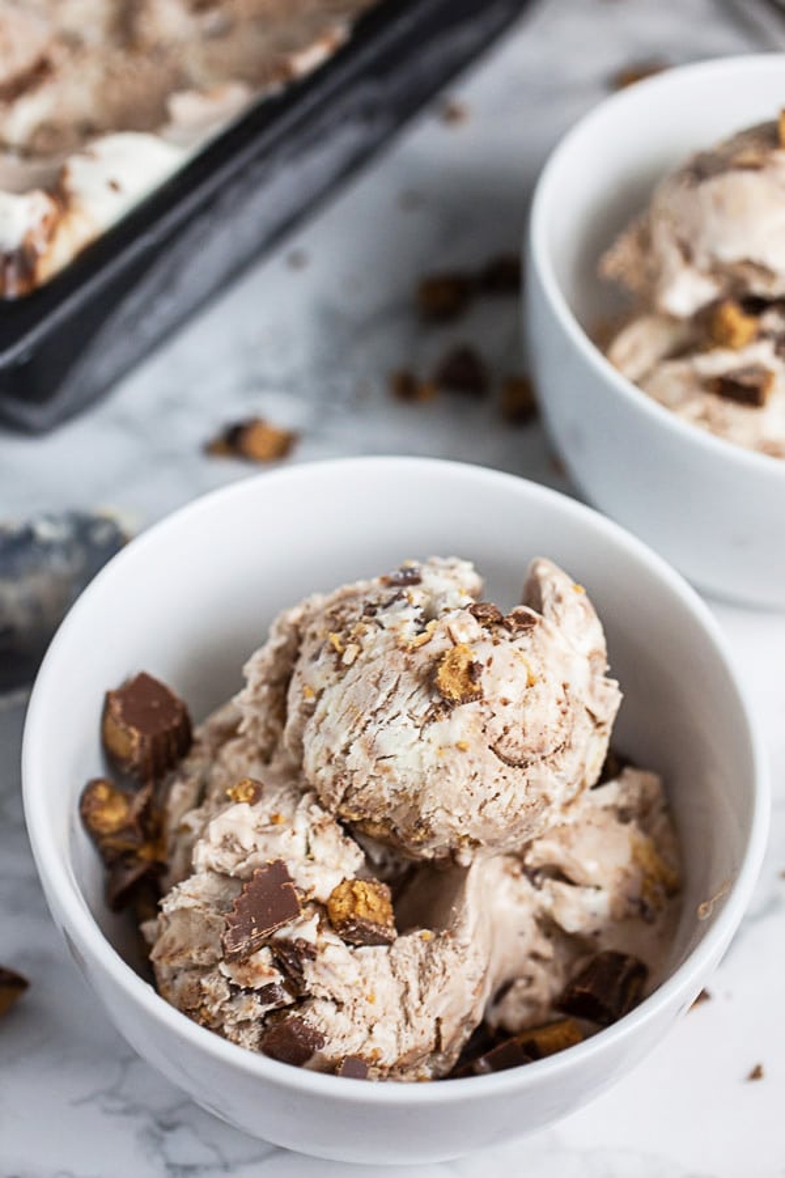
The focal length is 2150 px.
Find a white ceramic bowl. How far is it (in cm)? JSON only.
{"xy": [202, 657], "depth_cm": 41.5}
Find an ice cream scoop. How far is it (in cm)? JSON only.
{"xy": [440, 706], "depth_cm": 36.0}
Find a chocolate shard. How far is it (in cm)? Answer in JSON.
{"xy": [145, 728], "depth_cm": 38.9}
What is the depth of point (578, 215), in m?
0.49
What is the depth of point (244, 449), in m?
0.49
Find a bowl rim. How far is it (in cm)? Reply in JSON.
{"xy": [305, 1079], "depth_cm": 32.7}
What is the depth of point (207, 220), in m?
0.47
